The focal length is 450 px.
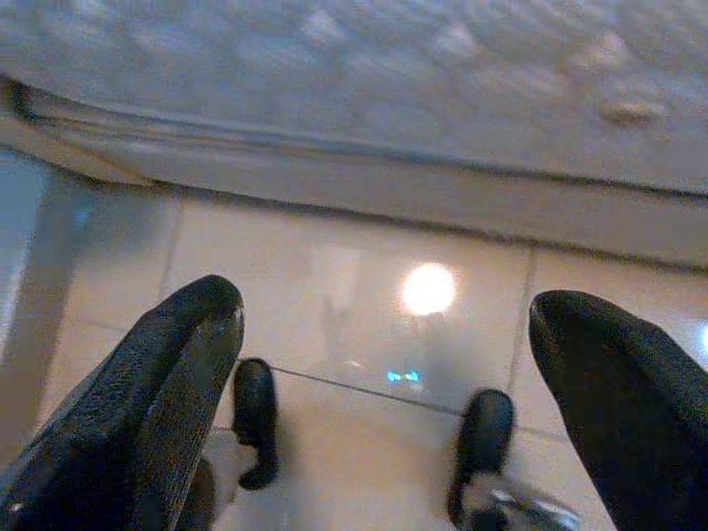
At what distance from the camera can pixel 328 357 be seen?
2.253ft

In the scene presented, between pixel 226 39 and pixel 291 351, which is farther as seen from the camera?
pixel 291 351

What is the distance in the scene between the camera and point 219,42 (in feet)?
0.93

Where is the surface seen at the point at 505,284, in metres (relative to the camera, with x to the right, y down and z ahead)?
(0.218, 0.032, 0.646)

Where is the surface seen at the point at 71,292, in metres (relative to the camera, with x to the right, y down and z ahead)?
(-0.490, 0.052, 0.778)

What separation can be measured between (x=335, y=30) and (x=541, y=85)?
0.401 ft

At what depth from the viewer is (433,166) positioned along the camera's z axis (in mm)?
424

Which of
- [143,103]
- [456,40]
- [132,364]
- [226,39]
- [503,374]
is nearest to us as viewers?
[132,364]

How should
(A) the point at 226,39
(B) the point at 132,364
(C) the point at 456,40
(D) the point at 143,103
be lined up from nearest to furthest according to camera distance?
(B) the point at 132,364 < (C) the point at 456,40 < (A) the point at 226,39 < (D) the point at 143,103

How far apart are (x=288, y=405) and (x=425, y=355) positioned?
0.22 metres

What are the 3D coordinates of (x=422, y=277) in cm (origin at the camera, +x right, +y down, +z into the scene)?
(10.3, 2.2, 67.3)

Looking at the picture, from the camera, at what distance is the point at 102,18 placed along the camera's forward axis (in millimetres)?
285

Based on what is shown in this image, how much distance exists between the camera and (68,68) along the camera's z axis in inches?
14.56

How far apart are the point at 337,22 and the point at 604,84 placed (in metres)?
0.15

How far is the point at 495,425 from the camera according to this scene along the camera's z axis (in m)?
0.59

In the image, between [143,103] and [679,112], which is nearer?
[679,112]

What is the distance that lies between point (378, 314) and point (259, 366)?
196 millimetres

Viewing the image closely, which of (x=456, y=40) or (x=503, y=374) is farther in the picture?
(x=503, y=374)

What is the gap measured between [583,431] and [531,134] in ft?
0.92

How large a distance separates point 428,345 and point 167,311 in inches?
23.95

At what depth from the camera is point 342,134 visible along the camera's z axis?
0.39m

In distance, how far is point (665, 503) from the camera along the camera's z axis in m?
0.06

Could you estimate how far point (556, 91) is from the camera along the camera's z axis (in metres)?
0.26
